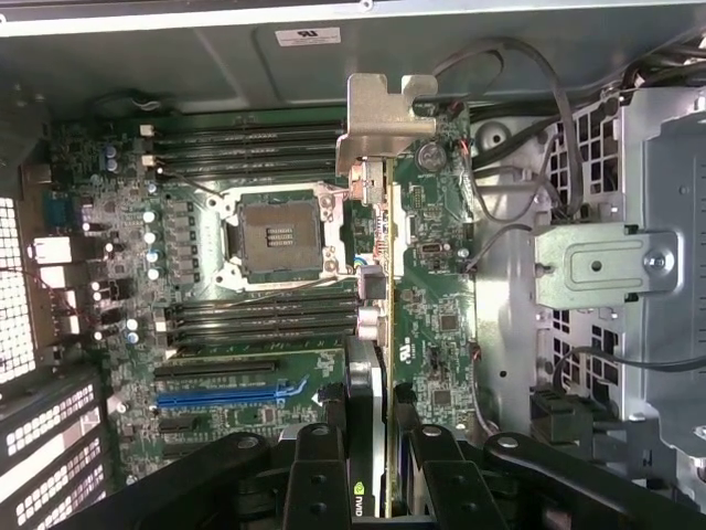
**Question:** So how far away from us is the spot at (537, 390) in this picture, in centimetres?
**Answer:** 29.6 centimetres.

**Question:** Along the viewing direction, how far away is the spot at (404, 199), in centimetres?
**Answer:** 32.2 centimetres.

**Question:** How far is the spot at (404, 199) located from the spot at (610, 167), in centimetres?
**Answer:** 13.3 centimetres.

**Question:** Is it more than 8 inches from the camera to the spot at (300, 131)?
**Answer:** Yes.

